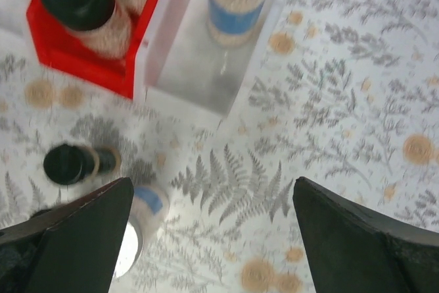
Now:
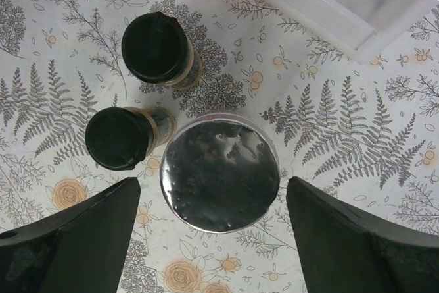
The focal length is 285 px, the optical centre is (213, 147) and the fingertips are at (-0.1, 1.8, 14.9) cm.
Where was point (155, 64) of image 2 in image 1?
[67, 174]
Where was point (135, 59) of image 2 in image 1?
[53, 173]
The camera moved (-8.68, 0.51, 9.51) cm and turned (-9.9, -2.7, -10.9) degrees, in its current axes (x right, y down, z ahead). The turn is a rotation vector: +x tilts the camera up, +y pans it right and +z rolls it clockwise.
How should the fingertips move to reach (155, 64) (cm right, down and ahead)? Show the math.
Match in image 1: (67, 174)
Lens distortion: small
Without the rotation = (67, 174) rotated by (9.9, 2.7, 10.9) degrees = (85, 98)
Shift in x = 85 − 155 = -70 px
Pixels from centre = 85 − 213 = -128 px
Depth = (focal length × move right − pixels from centre × move ahead) / shift = (285 × (-8.68) − (-128) × 9.51) / (-70) = (-2473.8 − (-1217.28)) / (-70) = -1256.52 / (-70) = 18.0 cm
Right of the camera = (x − centre x) × depth / focal length = (155 − 213) × 18.0 / 285 = -3.7 cm
Down from the camera = (y − centre y) × depth / focal length = (64 − 147) × 18.0 / 285 = -5.2 cm
Offset = (right, down, depth) − fingertips = (-3.7, -5.2, 18.0) − (-0.1, 1.8, 14.9) = (-3.6, -7.0, 3.1) cm
Is that point where the fingertips would close? no
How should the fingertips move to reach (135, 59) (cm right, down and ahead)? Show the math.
Match in image 1: (53, 173)
Lens distortion: small
Without the rotation = (53, 173) rotated by (9.9, 2.7, 10.9) degrees = (72, 95)
Shift in x = 72 − 135 = -63 px
Pixels from centre = 72 − 213 = -141 px
Depth = (focal length × move right − pixels from centre × move ahead) / shift = (285 × (-8.68) − (-141) × 9.51) / (-63) = (-2473.8 − (-1340.91)) / (-63) = -1132.89 / (-63) = 18.0 cm
Right of the camera = (x − centre x) × depth / focal length = (135 − 213) × 18.0 / 285 = -4.9 cm
Down from the camera = (y − centre y) × depth / focal length = (59 − 147) × 18.0 / 285 = -5.6 cm
Offset = (right, down, depth) − fingertips = (-4.9, -5.6, 18.0) − (-0.1, 1.8, 14.9) = (-4.8, -7.4, 3.1) cm
Is that point where the fingertips would close? no
